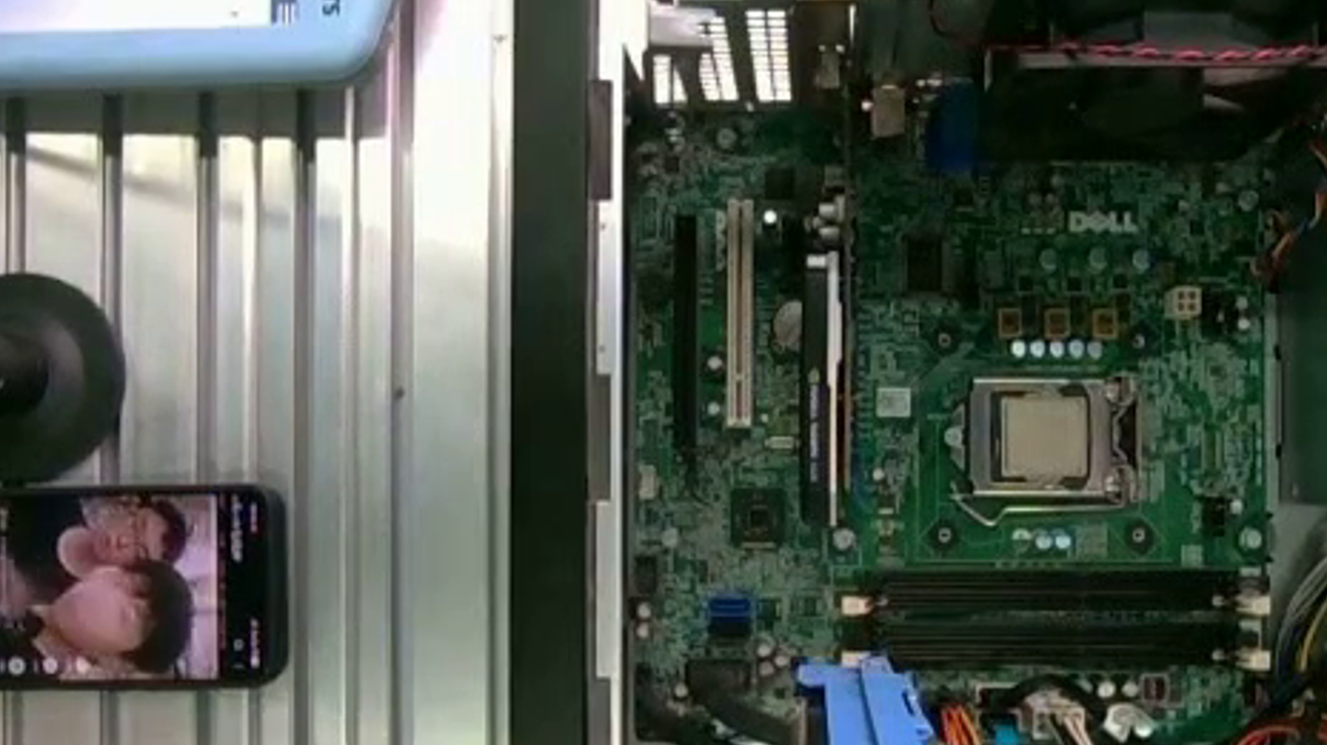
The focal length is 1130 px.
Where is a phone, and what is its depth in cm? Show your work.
Pixel: (29, 586)
Edge pixels: (94, 489), (94, 686)
Apparent size = 686 - 489 = 197 px
Real size: about 7.7 cm
Distance from the camera = focal length * real size / apparent size = 1130 * 7.7 / 197 = 44.2 cm
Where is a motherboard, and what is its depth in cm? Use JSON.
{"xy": [948, 409], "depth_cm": 43.1}
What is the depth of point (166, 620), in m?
0.435
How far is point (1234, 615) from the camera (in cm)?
42.6
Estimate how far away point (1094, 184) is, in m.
0.433
